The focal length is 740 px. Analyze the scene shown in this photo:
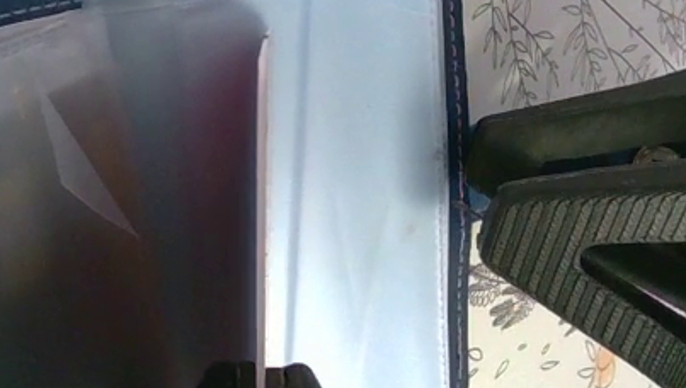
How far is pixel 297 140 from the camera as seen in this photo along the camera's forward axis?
12.5 cm

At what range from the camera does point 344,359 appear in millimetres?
146

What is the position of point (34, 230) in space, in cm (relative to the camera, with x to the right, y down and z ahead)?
(-4.1, 0.5, 9.4)

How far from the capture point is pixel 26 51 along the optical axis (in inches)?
3.49

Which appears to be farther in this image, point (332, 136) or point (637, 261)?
point (637, 261)

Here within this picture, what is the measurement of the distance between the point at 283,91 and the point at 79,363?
53mm

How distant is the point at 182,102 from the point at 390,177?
0.050 m

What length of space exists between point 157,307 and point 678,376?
0.086 m

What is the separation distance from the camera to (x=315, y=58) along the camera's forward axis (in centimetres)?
12.3

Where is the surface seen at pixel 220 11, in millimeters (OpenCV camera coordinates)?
(-19, -28, 109)

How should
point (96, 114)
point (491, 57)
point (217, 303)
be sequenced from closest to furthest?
point (96, 114), point (217, 303), point (491, 57)

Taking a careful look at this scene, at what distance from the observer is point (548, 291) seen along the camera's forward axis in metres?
0.130

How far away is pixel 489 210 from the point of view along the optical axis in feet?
0.426

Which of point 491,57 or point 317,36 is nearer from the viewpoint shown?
point 317,36

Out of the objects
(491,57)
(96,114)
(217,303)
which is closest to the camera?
(96,114)

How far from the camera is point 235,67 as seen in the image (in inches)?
4.44

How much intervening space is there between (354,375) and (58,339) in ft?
0.217

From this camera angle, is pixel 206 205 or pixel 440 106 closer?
pixel 206 205

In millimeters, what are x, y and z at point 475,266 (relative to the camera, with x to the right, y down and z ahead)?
(30, 16, 176)

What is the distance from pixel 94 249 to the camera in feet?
0.332

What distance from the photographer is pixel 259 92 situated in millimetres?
115

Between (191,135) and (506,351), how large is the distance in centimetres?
11.5

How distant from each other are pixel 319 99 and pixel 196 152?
0.085ft
